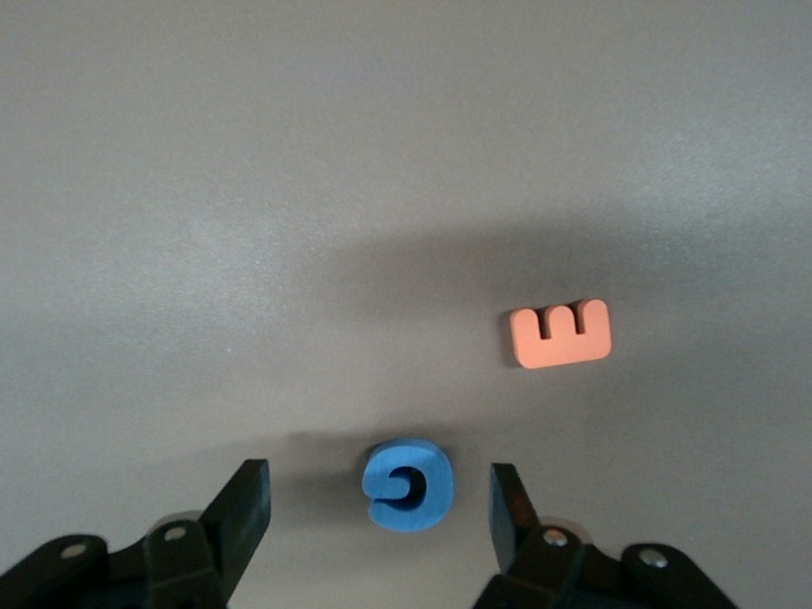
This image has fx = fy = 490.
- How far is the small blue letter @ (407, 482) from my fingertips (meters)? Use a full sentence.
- The separation between the fingertips and the small blue letter @ (407, 482) measures 0.012m.
